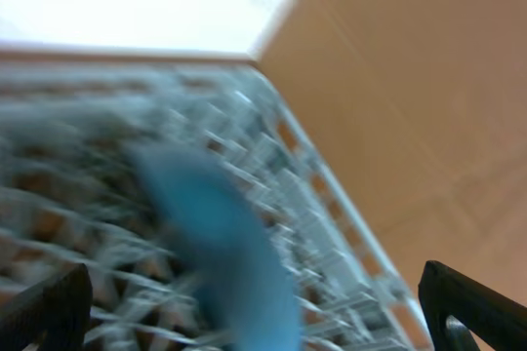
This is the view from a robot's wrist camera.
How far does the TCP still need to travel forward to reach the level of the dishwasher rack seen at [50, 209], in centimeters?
18.3 centimeters.
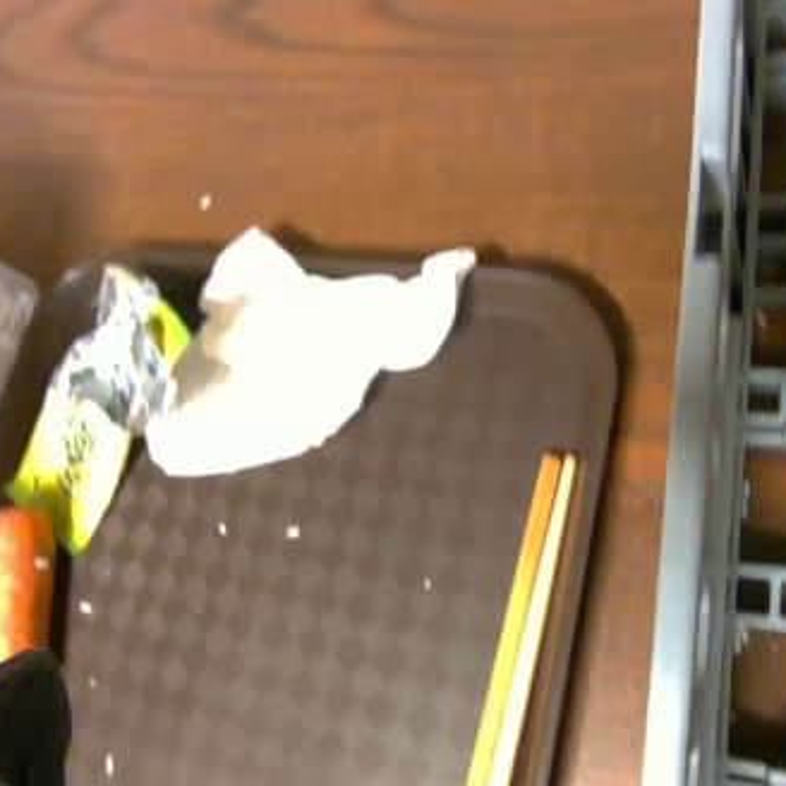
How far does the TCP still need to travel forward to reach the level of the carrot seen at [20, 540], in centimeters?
21.9 centimeters.
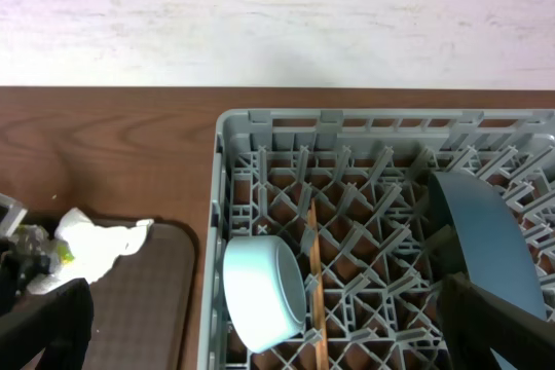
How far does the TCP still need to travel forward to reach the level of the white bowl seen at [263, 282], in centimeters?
17.0 centimeters.
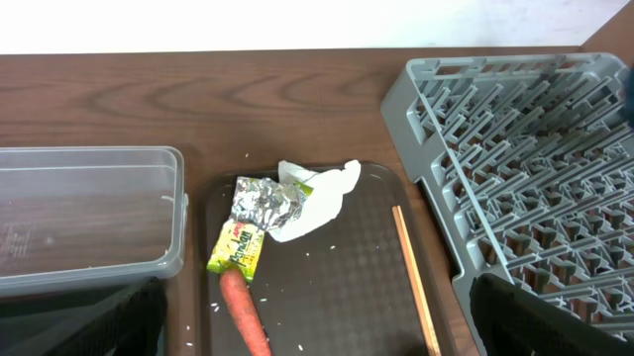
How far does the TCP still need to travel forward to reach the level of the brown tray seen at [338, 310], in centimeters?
21.4 centimeters.
